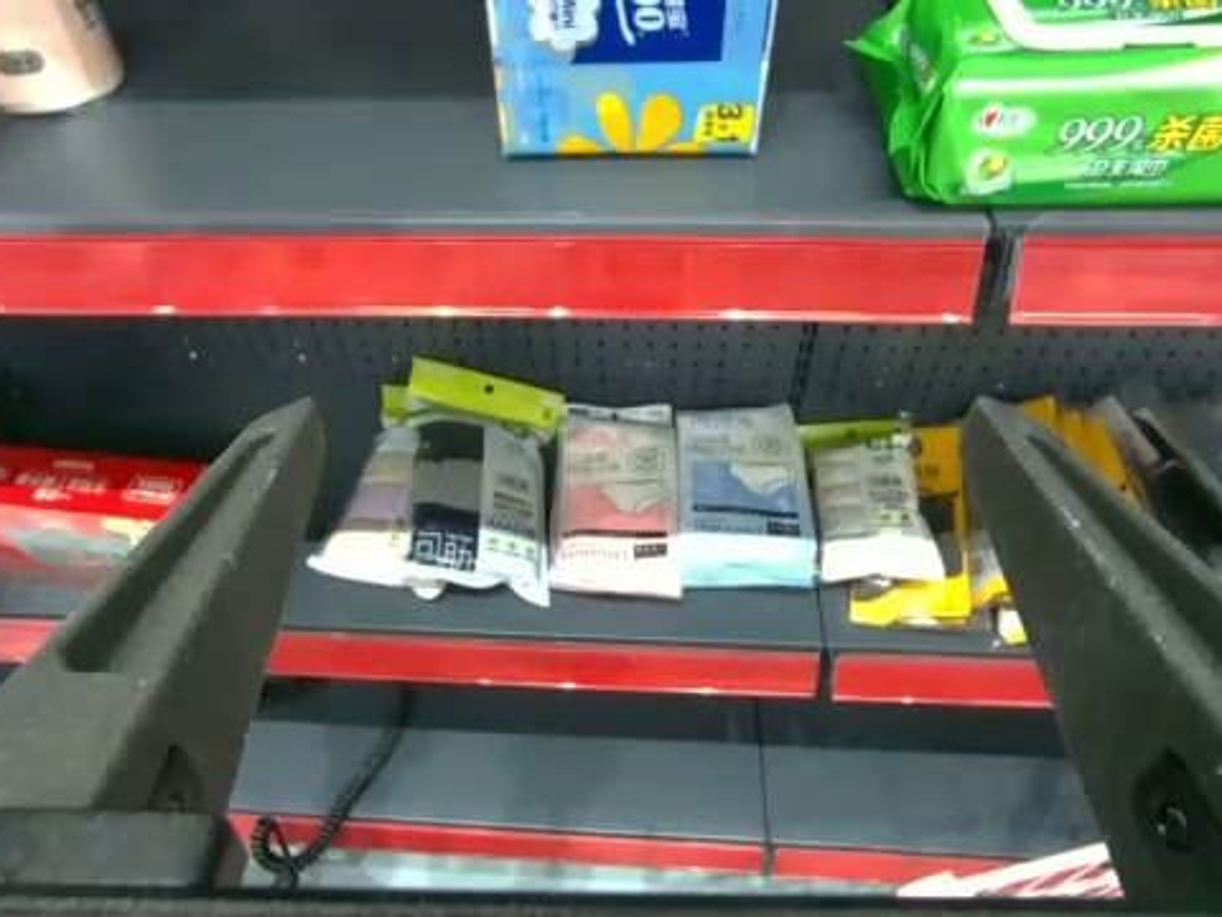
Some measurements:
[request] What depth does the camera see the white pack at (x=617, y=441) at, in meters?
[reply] around 0.824 m
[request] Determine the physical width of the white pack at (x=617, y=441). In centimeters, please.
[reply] around 11.1 cm
